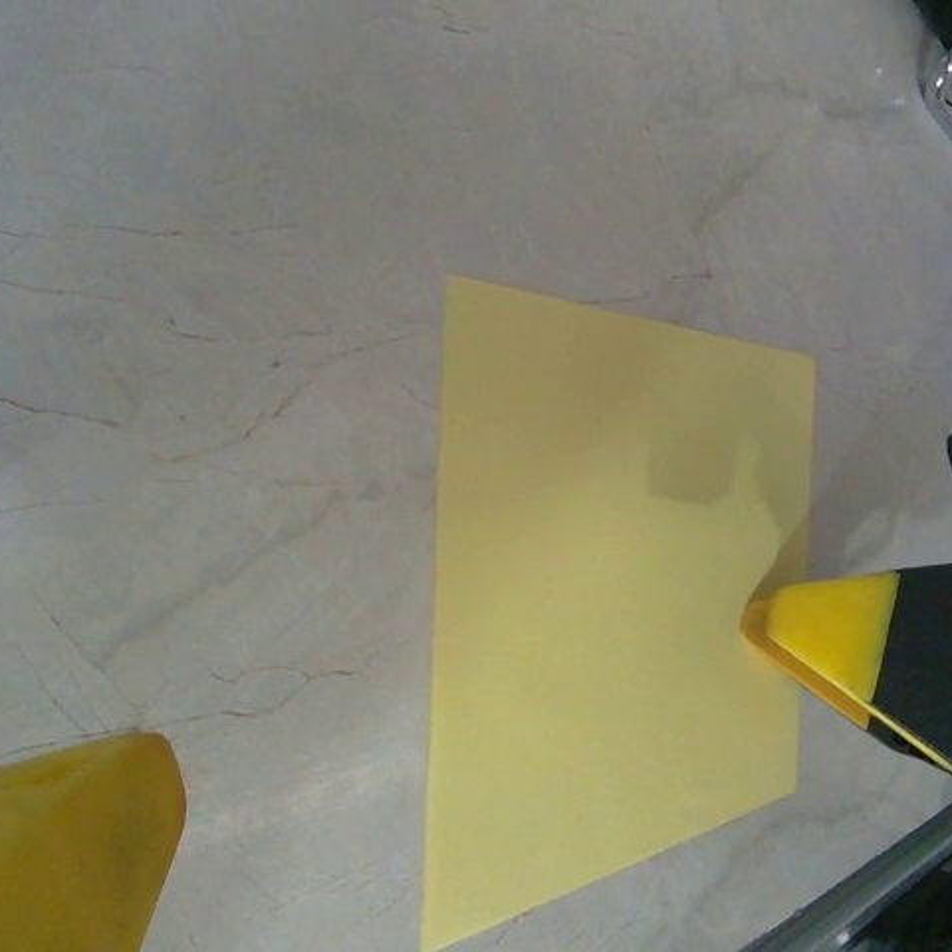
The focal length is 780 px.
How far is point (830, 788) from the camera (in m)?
0.373
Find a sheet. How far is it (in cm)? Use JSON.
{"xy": [613, 594], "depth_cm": 27.1}
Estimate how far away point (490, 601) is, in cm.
23.6
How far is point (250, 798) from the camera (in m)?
0.191
